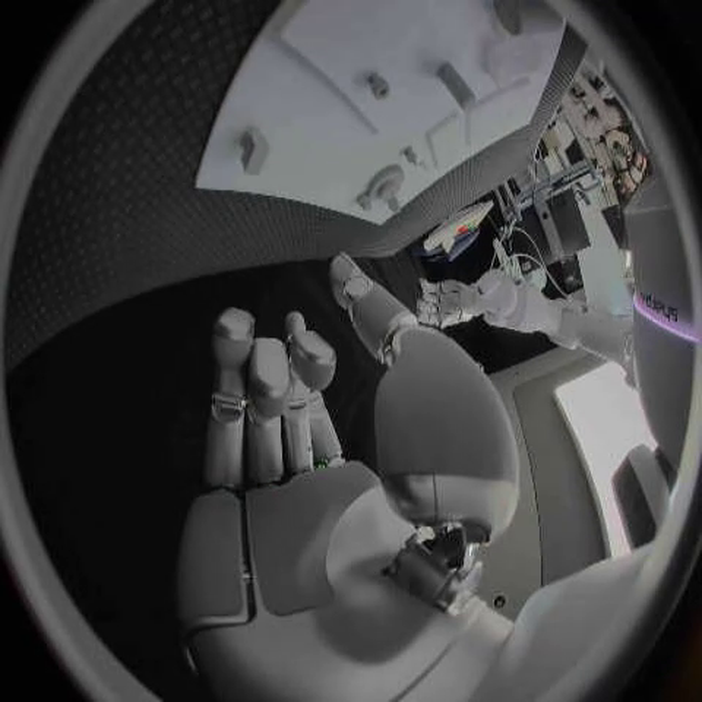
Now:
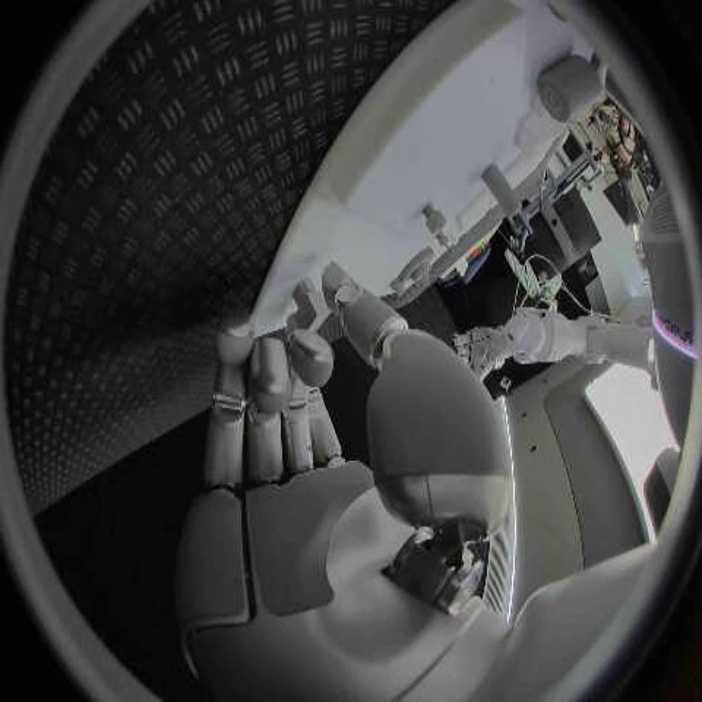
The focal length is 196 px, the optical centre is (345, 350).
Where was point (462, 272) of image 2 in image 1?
[448, 249]
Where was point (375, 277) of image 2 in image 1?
[336, 175]
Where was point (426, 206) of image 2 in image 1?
[373, 80]
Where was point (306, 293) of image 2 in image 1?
[255, 138]
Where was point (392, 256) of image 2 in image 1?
[354, 154]
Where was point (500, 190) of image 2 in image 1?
[455, 86]
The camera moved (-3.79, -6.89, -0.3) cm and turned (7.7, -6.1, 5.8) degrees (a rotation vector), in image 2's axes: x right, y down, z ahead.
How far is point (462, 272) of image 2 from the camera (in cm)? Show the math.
Same point in image 1: (448, 249)
Lens distortion: too large to triangulate
Estimated depth: about 159.3 cm
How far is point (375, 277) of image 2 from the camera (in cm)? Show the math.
Same point in image 1: (336, 175)
Lens distortion: too large to triangulate
Estimated depth: about 22.4 cm
